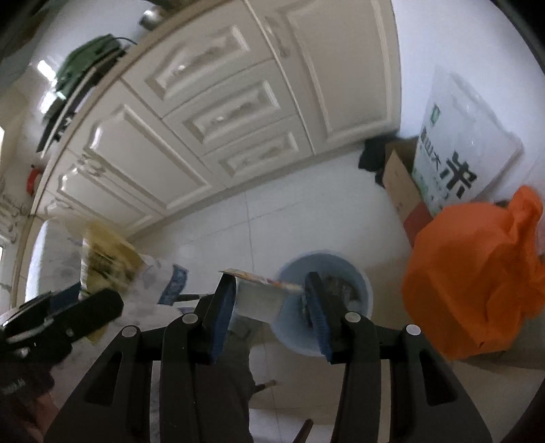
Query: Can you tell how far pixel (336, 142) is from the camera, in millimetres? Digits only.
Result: 755
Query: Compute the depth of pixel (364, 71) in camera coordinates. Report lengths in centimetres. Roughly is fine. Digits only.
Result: 48
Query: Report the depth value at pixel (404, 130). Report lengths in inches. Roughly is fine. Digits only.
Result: 26
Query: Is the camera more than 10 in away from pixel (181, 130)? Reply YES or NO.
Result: YES.
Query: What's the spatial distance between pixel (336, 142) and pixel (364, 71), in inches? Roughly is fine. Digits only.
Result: 13
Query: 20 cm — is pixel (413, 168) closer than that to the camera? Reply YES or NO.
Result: NO.
